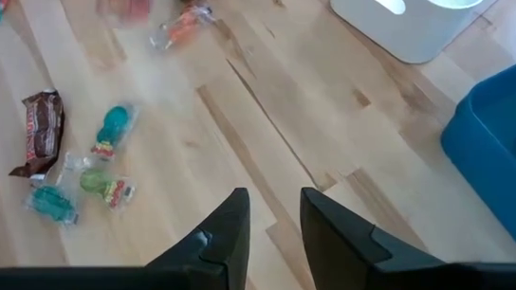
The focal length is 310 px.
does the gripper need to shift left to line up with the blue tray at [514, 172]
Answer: no
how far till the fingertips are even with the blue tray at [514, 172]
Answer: That'd be 81 millimetres.
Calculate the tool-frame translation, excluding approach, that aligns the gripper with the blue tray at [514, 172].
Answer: It's 154 millimetres to the right and 24 millimetres down.
